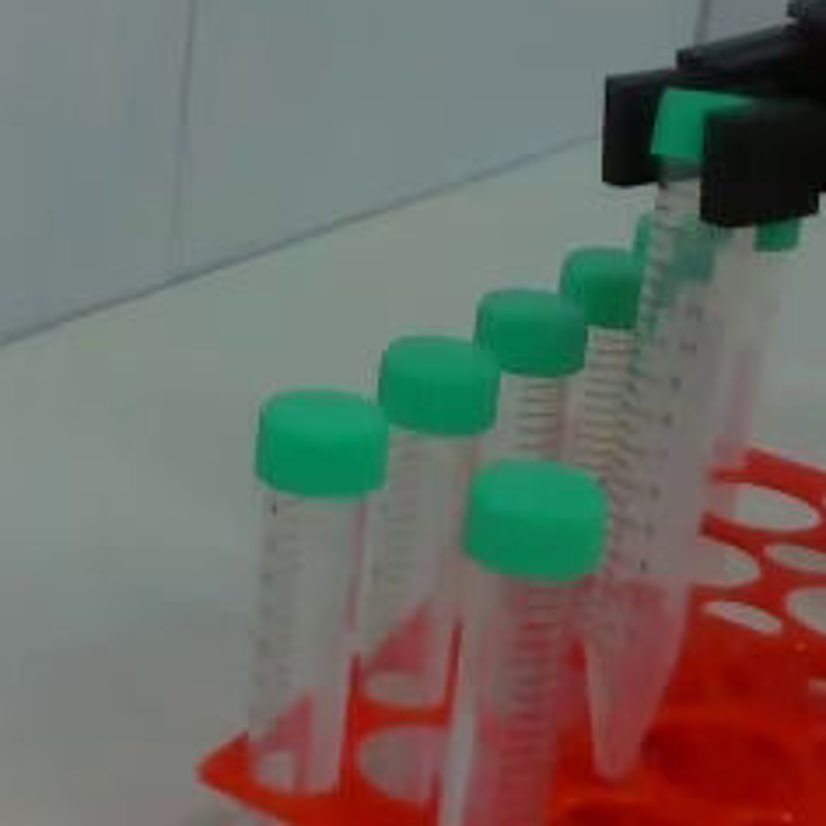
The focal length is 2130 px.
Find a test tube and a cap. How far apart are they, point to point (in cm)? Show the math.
Test tube: pixel (316, 460), depth ≈ 32.5 cm
Cap: pixel (537, 512), depth ≈ 30.5 cm
Difference across the image ≈ 3.1 cm
Depth difference = 32.5 - 30.5 = 2.0 cm
Straight-line distance = sqrt(difference across the image^2 + depth difference^2) = sqrt(3.1^2 + 2.0^2) = 3.7 cm
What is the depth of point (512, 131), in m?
0.880
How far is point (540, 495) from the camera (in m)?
0.310
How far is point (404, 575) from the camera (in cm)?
36.4
